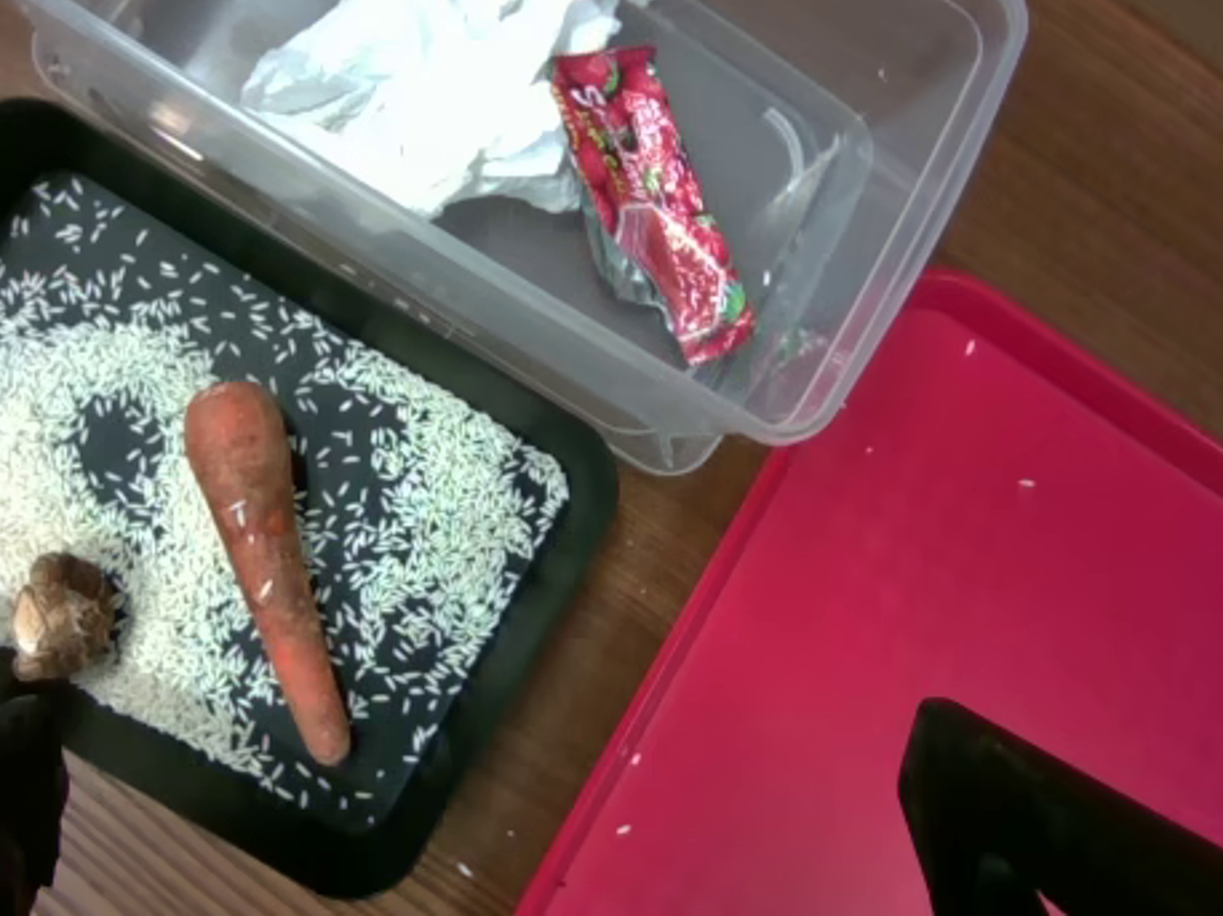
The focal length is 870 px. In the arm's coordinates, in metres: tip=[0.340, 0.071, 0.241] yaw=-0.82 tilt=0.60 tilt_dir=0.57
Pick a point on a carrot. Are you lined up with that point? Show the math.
Carrot: pixel (236, 436)
Going straight down, the gripper lands at: (408, 608)
Gap right in the picture ≈ -0.063 m
Gap up in the picture ≈ 0.061 m
Picture right, in the arm's axes = (cos(yaw), sin(yaw)) = (cos(-0.82), sin(-0.82)) = (0.682, -0.731)
Picture up, in the arm's axes = (-sin(yaw), cos(yaw)) = (0.731, 0.682)
Move = gap right × picture right + gap up × picture up = -0.063 × (0.682, -0.731) + 0.061 × (0.731, 0.682) = (0.002, 0.088) m
Goal = tip + move = (0.340, 0.071) + (0.002, 0.088) = (0.342, 0.159) m
Length of the move = √(0.002² + 0.088²) = 0.088 m
Lined up (within 0.02 m)? 0.088 ≥ 0.02, so no
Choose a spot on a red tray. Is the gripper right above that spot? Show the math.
Red tray: pixel (1013, 551)
Going straight down, the gripper lands at: (408, 608)
Gap right in the picture ≈ 0.261 m
Gap up in the picture ≈ 0.025 m
Picture right, in the arm's axes = (cos(yaw), sin(yaw)) = (cos(-0.82), sin(-0.82)) = (0.682, -0.731)
Picture up, in the arm's axes = (-sin(yaw), cos(yaw)) = (0.731, 0.682)
Move = gap right × picture right + gap up × picture up = 0.261 × (0.682, -0.731) + 0.025 × (0.731, 0.682) = (0.196, -0.174) m
Goal = tip + move = (0.340, 0.071) + (0.196, -0.174) = (0.536, -0.103) m
Length of the move = √(0.196² + (-0.174)²) = 0.262 m
Lined up (within 0.02 m)? 0.262 ≥ 0.02, so no
